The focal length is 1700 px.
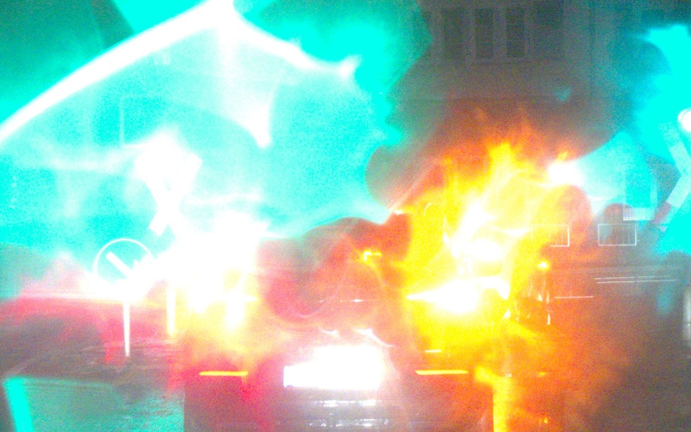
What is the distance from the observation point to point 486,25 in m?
41.1

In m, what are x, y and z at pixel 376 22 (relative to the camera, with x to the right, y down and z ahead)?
(0.76, -4.67, 41.39)

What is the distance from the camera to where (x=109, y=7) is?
139 ft

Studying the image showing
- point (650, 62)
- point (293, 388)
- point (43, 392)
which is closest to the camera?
point (293, 388)

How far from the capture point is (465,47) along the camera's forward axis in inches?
1630

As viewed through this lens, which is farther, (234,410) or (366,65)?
(366,65)

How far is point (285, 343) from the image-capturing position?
917 centimetres

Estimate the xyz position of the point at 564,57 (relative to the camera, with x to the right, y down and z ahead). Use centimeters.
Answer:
(522, -374, 4068)

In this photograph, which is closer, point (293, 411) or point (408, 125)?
point (293, 411)

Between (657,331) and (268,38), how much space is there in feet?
74.7

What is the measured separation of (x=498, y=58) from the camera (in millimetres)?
40982

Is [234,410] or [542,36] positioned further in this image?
[542,36]

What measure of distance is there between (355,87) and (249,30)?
2961mm

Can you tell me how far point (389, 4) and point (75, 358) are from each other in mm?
25708

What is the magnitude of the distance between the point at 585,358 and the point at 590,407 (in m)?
4.76

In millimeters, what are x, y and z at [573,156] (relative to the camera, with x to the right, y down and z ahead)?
(5433, -1409, 40713)

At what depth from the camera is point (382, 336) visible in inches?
358

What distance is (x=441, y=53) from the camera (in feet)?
136

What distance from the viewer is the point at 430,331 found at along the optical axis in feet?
30.0

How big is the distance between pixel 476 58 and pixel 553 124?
2.41m

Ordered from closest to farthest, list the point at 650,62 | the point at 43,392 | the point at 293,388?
1. the point at 293,388
2. the point at 43,392
3. the point at 650,62

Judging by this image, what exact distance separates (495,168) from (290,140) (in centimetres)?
509

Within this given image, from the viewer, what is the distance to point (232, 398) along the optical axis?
9.16 metres
